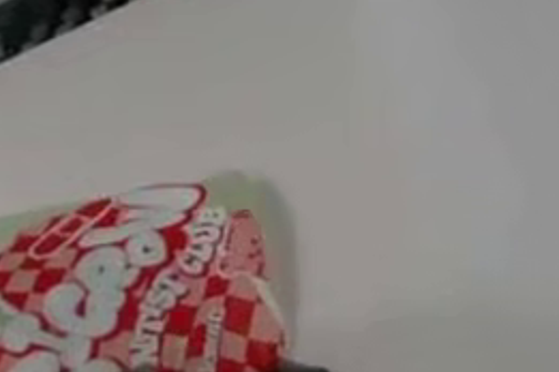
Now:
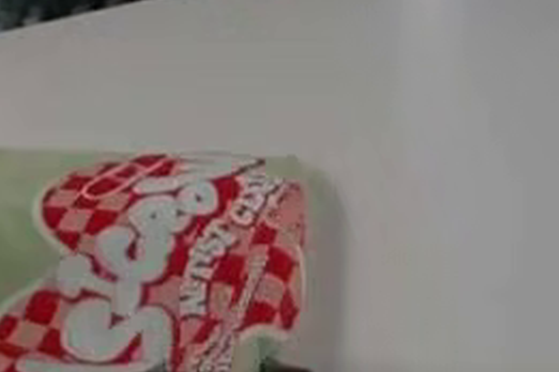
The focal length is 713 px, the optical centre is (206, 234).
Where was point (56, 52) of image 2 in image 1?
[12, 95]
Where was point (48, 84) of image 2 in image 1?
[9, 132]
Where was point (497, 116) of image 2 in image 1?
[470, 81]
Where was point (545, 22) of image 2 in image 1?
out of view
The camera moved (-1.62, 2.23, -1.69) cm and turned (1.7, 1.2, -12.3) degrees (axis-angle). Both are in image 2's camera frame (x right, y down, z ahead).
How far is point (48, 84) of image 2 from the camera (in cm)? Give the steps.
Match in image 1: (9, 132)
Lens distortion: small
Corrected for the turn = (9, 132) rotated by (-1.7, -1.2, 12.3) degrees = (18, 112)
Parallax in x = 18 - 48 = -30 px
Pixels from centre = 18 - 206 = -188 px
Depth = (focal length * move right - pixels from centre * move ahead) / parallax = (713 * (-1.62) - (-188) * (-1.69)) / (-30) = (-1155.06 - 317.72) / (-30) = -1472.78 / (-30) = 49.1 cm
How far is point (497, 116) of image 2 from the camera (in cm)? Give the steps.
Match in image 1: (470, 81)
Lens distortion: small
Corrected for the turn = (470, 81) rotated by (-1.7, -1.2, 12.3) degrees = (476, 161)
Parallax in y = 161 - 116 = 45 px
Pixels from centre = 161 - 234 = -73 px
Depth = (focal length * move down - pixels from centre * move ahead) / parallax = (713 * 2.23 - (-73) * (-1.69)) / 45 = (1589.99 - 123.37) / 45 = 1466.62 / 45 = 32.6 cm
